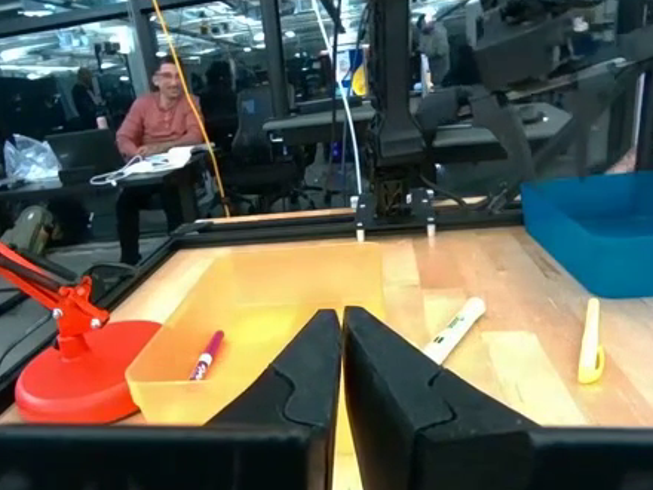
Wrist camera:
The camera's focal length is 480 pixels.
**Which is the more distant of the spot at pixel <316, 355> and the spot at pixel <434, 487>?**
the spot at pixel <316, 355>

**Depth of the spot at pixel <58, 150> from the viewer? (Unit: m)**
2.215m

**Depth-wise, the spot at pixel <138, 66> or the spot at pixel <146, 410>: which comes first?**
the spot at pixel <146, 410>

